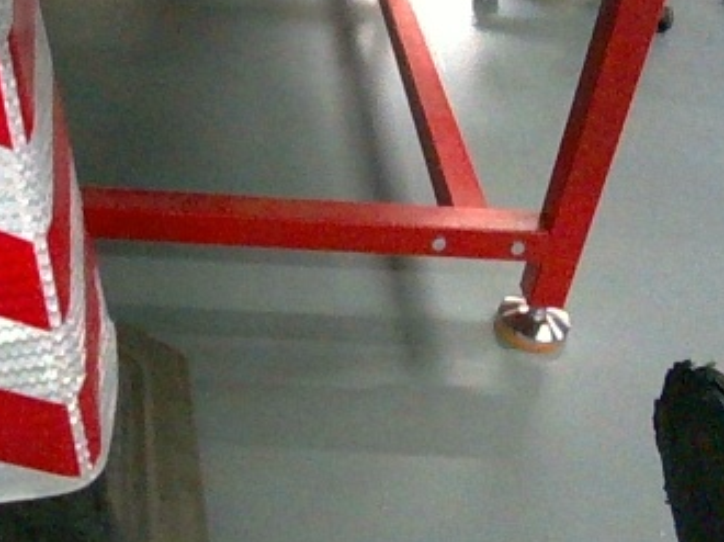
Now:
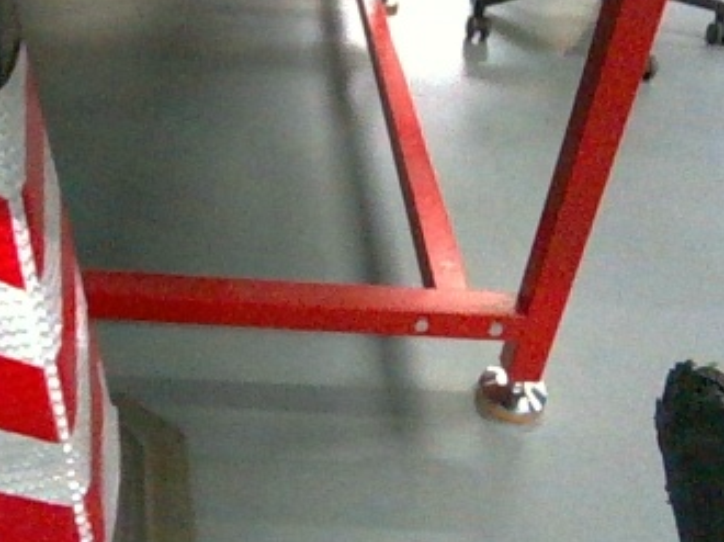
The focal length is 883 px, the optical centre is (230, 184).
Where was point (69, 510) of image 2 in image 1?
[61, 409]
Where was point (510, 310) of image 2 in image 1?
[532, 228]
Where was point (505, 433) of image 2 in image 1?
[525, 361]
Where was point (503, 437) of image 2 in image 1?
[523, 366]
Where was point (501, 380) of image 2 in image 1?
[522, 309]
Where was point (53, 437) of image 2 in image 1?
[44, 324]
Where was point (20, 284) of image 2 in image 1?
[7, 142]
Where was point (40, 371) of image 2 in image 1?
[29, 246]
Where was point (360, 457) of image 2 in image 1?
[373, 383]
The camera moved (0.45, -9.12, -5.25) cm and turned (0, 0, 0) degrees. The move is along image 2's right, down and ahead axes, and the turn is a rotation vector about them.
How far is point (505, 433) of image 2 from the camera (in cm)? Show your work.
In image 1: (525, 361)
Lens distortion: small
With the camera's turn undone = (525, 361) rotated by (0, 0, 0) degrees = (525, 361)
Disparity in y = 361 - 433 = -72 px
Pixels from centre = 361 - 184 = 177 px
Depth = (focal length * move down - pixels from centre * move ahead) / disparity = (883 * (-9.12) - 177 * (-5.25)) / (-72) = (-8052.96 - (-929.25)) / (-72) = -7123.71 / (-72) = 98.9 cm
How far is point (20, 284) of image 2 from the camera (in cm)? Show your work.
In image 1: (7, 142)
Lens distortion: small
With the camera's turn undone = (7, 142) rotated by (0, 0, 0) degrees = (7, 142)
Disparity in y = 142 - 284 = -142 px
Pixels from centre = 142 - 184 = -42 px
Depth = (focal length * move down - pixels from centre * move ahead) / disparity = (883 * (-9.12) - (-42) * (-5.25)) / (-142) = (-8052.96 - 220.5) / (-142) = -8273.46 / (-142) = 58.3 cm
